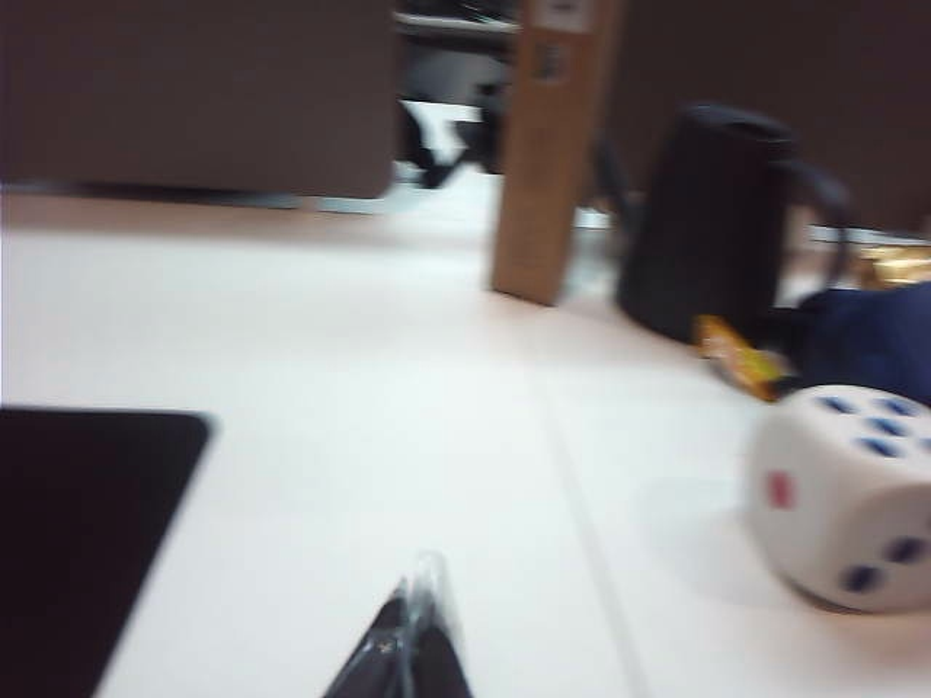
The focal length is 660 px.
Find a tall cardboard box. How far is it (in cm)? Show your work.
Pixel: (568, 42)
Edge pixels: (505, 140), (591, 153)
Span in pixels = √((591 − 505)² + (153 − 140)²) = 87 px
Real span ≈ 7.0 cm
Distance from the camera = focal length × real span / span in pixels = 660 × 7.0 / 87 = 53.1 cm
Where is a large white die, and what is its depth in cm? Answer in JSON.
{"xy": [838, 464], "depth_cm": 29.6}
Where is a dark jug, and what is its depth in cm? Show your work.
Pixel: (706, 247)
Edge pixels: (716, 314), (782, 125)
Span in pixels = √((782 − 716)² + (314 − 125)²) = 200 px
Real span ≈ 16.2 cm
Distance from the camera = focal length × real span / span in pixels = 660 × 16.2 / 200 = 53.5 cm
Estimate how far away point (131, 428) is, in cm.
38.0
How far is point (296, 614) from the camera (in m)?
0.285
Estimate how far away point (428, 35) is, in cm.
344.0
